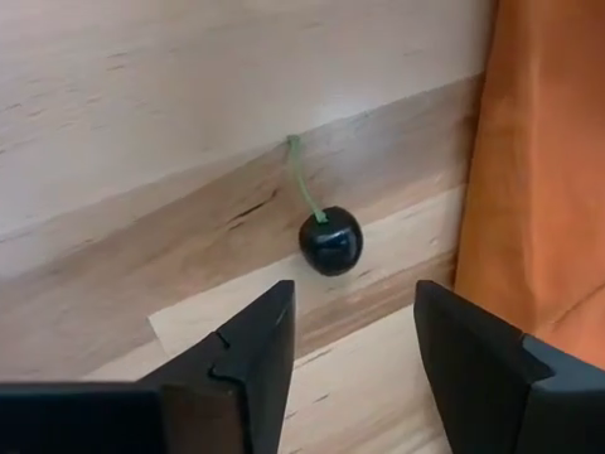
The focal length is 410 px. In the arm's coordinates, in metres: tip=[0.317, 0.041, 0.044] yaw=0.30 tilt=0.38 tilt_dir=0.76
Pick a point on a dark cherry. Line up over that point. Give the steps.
Dark cherry: pixel (332, 240)
Spot straight below the gripper: (310, 260)
Error right in the image ≈ 0.007 m
Error up in the image ≈ 0.008 m
Image right, in the arm's axes = (cos(yaw), sin(yaw)) = (cos(0.30), sin(0.30)) = (0.955, 0.296)
Image up, in the arm's axes = (-sin(yaw), cos(yaw)) = (-0.296, 0.955)
Move = error right * image right + error up * image up = 0.007 * (0.955, 0.296) + 0.008 * (-0.296, 0.955) = (0.004, 0.010) m
Target = tip + move = (0.317, 0.041) + (0.004, 0.010) = (0.321, 0.051) m
Distance to move = sqrt(0.004^2 + 0.010^2) = 0.011 m
Lined up before the move (within 0.02 m)? 0.011 < 0.02, so yes
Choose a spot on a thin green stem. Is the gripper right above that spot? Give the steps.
Thin green stem: pixel (293, 139)
Spot straight below the gripper: (310, 260)
Error right in the image ≈ -0.002 m
Error up in the image ≈ 0.045 m
Image right, in the arm's axes = (cos(yaw), sin(yaw)) = (cos(0.30), sin(0.30)) = (0.955, 0.296)
Image up, in the arm's axes = (-sin(yaw), cos(yaw)) = (-0.296, 0.955)
Move = error right * image right + error up * image up = -0.002 * (0.955, 0.296) + 0.045 * (-0.296, 0.955) = (-0.015, 0.042) m
Target = tip + move = (0.317, 0.041) + (-0.015, 0.042) = (0.302, 0.083) m
Distance to move = sqrt((-0.015)^2 + 0.042^2) = 0.045 m
Lined up (within 0.02 m)? 0.045 >= 0.02, so no
